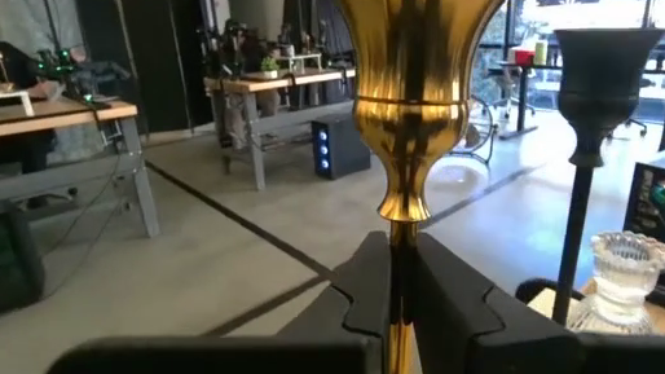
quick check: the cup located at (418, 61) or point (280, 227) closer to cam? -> The cup located at (418, 61).
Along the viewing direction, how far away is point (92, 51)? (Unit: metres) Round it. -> Around 4.81m.
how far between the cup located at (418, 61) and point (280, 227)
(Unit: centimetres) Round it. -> Around 285cm.
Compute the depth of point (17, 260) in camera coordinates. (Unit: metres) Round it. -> Around 2.22m.
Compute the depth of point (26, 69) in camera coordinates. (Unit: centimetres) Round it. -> Around 278cm.
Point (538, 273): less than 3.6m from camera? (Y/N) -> Y.
